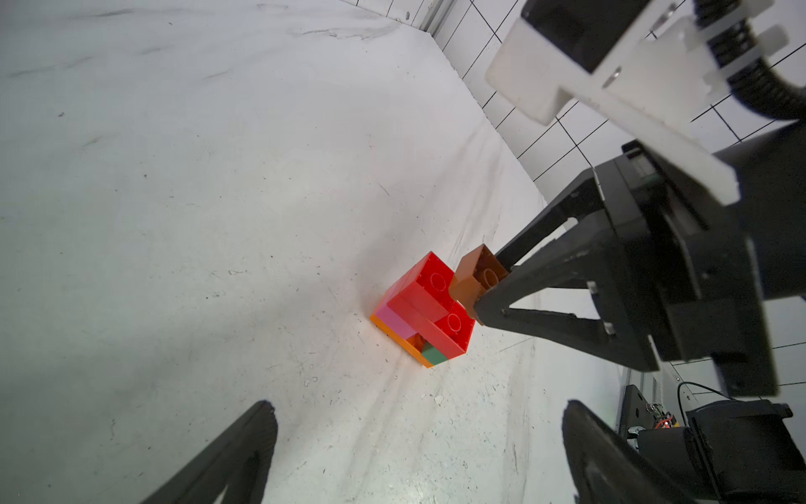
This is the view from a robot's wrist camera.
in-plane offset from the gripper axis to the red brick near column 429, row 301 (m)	0.01 right / 0.02 down
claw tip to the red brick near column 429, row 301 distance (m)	0.09
